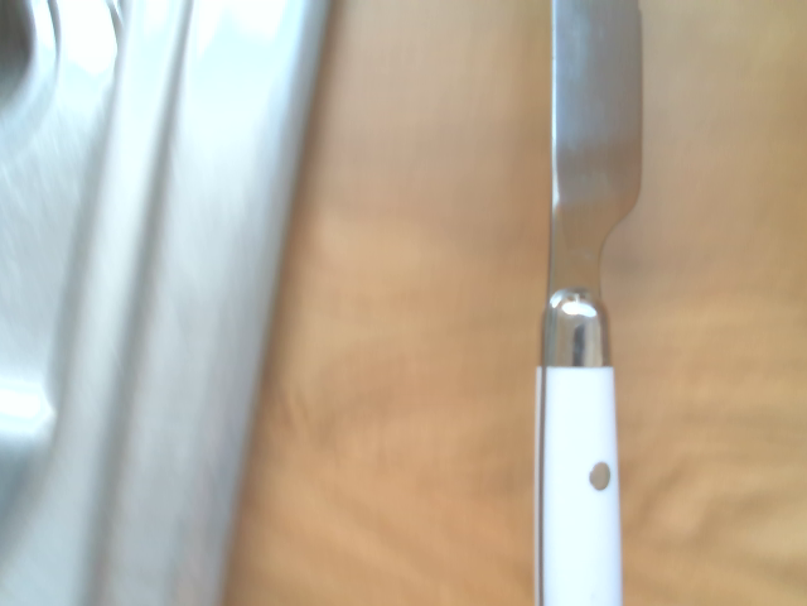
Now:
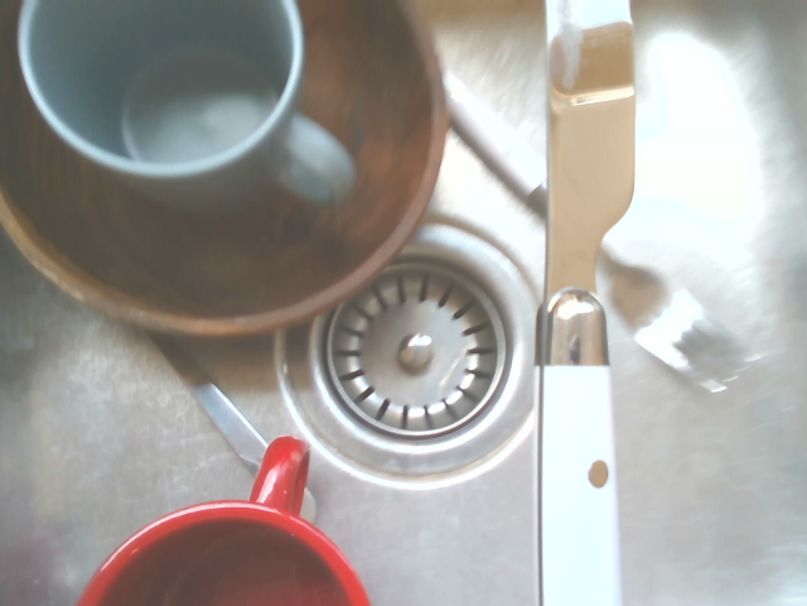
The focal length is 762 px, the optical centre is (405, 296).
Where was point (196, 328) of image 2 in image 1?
out of view
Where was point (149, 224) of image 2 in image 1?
out of view
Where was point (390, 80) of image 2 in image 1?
out of view
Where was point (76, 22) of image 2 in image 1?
out of view
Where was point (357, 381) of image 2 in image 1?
out of view
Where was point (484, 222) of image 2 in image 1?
out of view
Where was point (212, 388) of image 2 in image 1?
out of view
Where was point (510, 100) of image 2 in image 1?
out of view
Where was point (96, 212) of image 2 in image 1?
out of view
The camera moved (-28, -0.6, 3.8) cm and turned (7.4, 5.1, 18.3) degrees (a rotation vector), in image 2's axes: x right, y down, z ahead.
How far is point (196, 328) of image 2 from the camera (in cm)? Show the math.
Match in image 1: out of view, so can't triangulate
Estimated depth ≈ 27.0 cm
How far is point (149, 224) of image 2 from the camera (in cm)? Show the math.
Match in image 1: out of view, so can't triangulate
Estimated depth ≈ 31.7 cm
